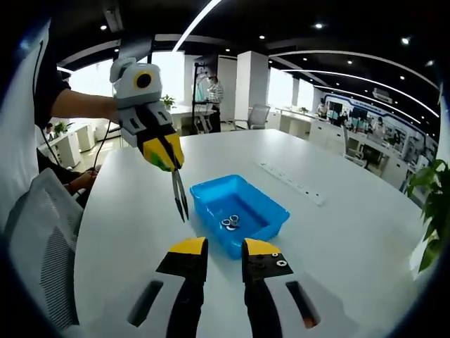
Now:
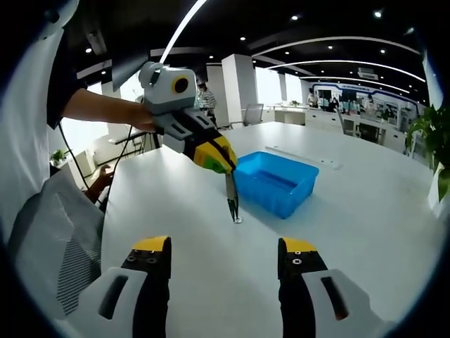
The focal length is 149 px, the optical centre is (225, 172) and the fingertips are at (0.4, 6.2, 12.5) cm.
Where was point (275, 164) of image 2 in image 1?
[249, 193]
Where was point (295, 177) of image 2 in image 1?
[265, 214]
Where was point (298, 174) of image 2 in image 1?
[268, 212]
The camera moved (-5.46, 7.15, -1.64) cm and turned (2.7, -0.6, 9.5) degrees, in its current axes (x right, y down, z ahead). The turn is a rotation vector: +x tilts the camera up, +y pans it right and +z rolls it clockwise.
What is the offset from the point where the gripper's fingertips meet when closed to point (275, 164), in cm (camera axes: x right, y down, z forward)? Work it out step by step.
Match in image 1: (249, 193)
Lens distortion: small
Corrected for the turn = (249, 193) rotated by (-2.7, 0.6, -9.5) degrees = (255, 196)
Parallax in y = 196 - 164 = 32 px
Pixels from centre = 196 - 172 = 24 px
Depth = (focal length · move down - pixels from centre · move ahead) / parallax = (149 · 7.15 - 24 · (-1.64)) / 32 = (1065.35 - (-39.36)) / 32 = 1104.71 / 32 = 34.5 cm
Right of the camera ≈ 12.1 cm
Down from the camera ≈ -1.9 cm
Offset = (right, down, depth) - fingertips = (12.1, -1.9, 34.5) - (0.4, 6.2, 12.5) = (11.7, -8.1, 22.0) cm
Between the fingers? no
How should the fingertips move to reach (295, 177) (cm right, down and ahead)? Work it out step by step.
Match in image 1: (265, 214)
Lens distortion: small
Corrected for the turn = (265, 214) rotated by (-2.7, 0.6, -9.5) degrees = (274, 214)
Parallax in y = 214 - 177 = 37 px
Pixels from centre = 214 - 172 = 42 px
Depth = (focal length · move down - pixels from centre · move ahead) / parallax = (149 · 7.15 - 42 · (-1.64)) / 37 = (1065.35 - (-68.88)) / 37 = 1134.23 / 37 = 30.7 cm
Right of the camera ≈ 15.5 cm
Down from the camera ≈ 1.2 cm
Offset = (right, down, depth) - fingertips = (15.5, 1.2, 30.7) - (0.4, 6.2, 12.5) = (15.1, -5.0, 18.2) cm
Between the fingers? no
